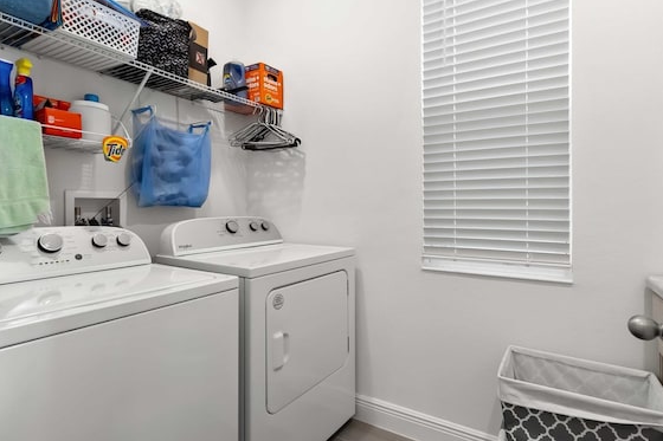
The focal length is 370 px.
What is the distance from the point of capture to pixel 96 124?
1469mm

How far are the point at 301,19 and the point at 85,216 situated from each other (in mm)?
1582

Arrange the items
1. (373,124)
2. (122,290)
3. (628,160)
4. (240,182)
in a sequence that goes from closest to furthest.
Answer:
(122,290) < (628,160) < (373,124) < (240,182)

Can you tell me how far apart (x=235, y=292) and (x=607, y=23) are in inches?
66.5

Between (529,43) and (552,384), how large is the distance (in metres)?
1.39

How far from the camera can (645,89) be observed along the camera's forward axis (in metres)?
1.33

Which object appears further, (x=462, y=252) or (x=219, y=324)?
(x=462, y=252)

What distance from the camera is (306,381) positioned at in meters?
1.57

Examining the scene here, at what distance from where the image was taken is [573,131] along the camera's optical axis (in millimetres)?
1452

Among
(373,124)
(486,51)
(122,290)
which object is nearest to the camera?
(122,290)

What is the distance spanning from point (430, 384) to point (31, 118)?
1.98 m

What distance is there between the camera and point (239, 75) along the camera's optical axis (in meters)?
2.09

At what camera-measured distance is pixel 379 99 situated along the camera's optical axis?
191cm

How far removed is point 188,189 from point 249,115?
73 centimetres

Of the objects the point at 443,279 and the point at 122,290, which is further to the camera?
the point at 443,279

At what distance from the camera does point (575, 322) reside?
1.47 m

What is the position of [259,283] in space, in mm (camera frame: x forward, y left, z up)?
(1324, 257, -225)

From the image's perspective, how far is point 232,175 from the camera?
229 cm

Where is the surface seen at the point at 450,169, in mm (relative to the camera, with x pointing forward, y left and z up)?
(1727, -556, 238)

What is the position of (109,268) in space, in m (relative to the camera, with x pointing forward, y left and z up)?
(1.37, 0.83, -0.18)

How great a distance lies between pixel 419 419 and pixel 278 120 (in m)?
1.81

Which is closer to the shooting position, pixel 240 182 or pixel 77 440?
pixel 77 440

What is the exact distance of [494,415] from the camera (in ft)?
5.34
